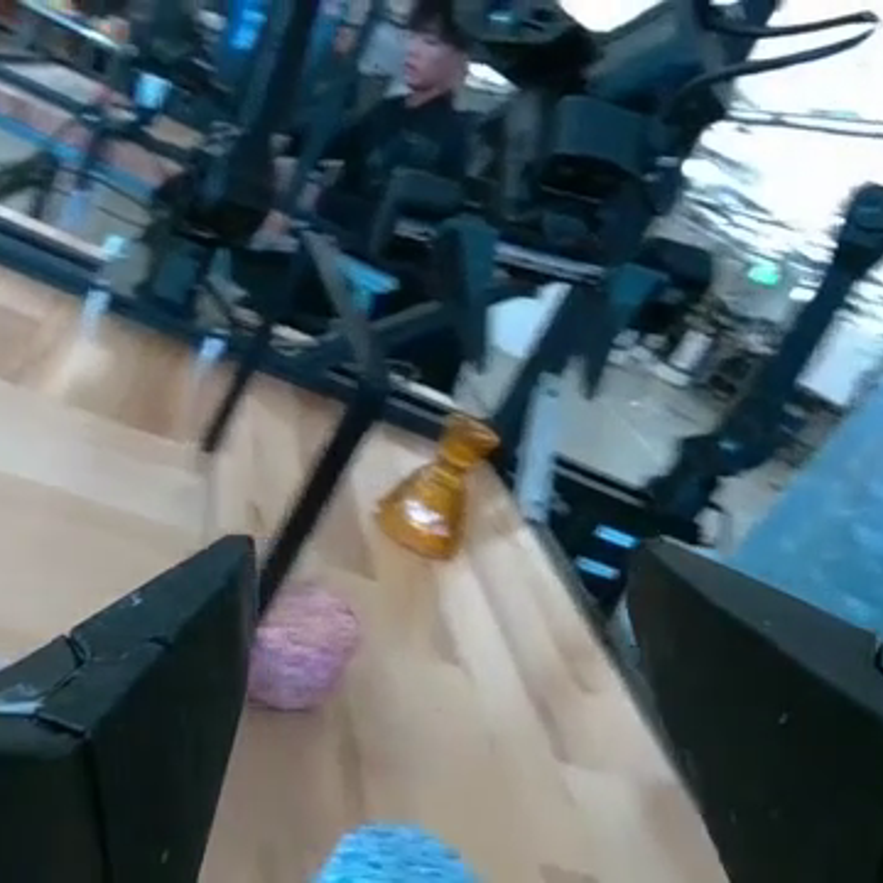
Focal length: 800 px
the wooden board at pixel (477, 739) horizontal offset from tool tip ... right 4.2cm
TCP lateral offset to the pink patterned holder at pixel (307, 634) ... left 3.9cm
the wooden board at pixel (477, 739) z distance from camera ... 40.0cm
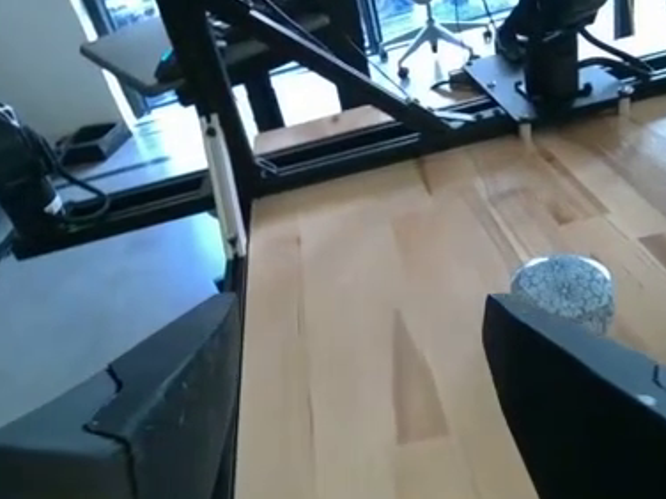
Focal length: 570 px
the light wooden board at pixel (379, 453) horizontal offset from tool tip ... right 2.6cm
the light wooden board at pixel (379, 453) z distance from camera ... 34.0cm
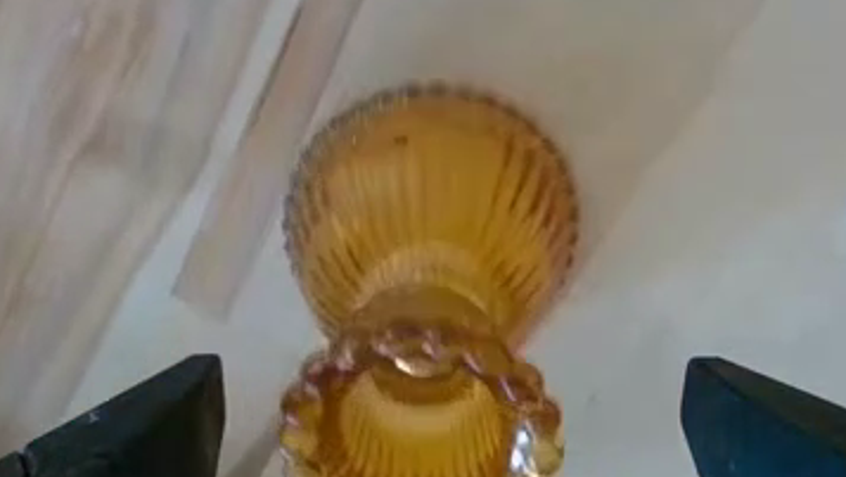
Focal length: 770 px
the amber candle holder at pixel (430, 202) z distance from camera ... 15.2cm
